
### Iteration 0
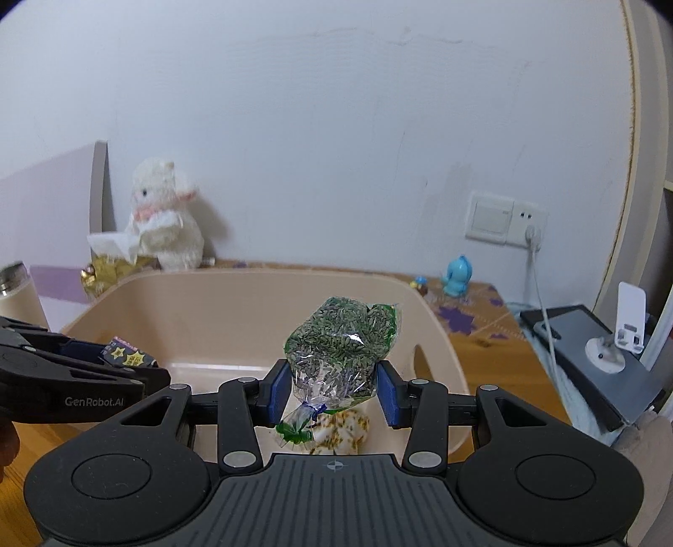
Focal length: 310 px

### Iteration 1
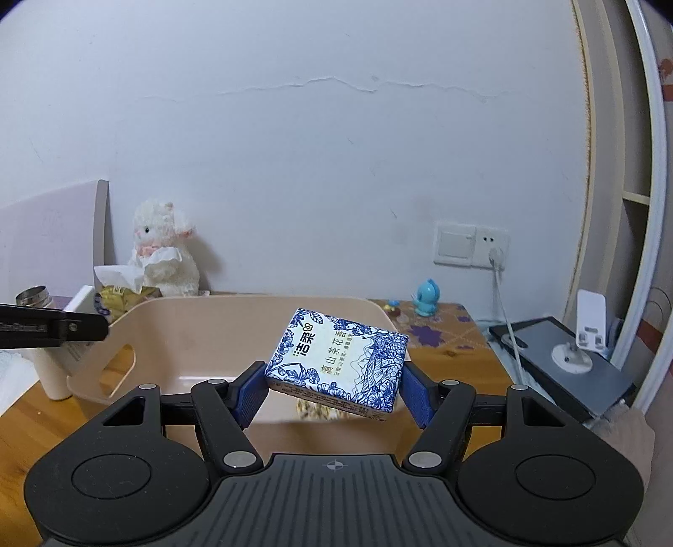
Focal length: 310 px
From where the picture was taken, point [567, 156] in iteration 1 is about 532 mm away.
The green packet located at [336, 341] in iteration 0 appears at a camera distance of 142 mm.
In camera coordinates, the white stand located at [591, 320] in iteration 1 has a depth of 437 mm.
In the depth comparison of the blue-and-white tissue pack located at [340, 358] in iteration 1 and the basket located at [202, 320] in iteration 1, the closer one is the blue-and-white tissue pack.
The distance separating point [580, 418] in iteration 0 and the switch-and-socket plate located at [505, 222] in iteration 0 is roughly 384 mm.
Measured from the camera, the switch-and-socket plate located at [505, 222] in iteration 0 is 535 mm away.
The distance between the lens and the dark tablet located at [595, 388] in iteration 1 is 412 mm.
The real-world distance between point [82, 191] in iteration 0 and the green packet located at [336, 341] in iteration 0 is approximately 747 mm.
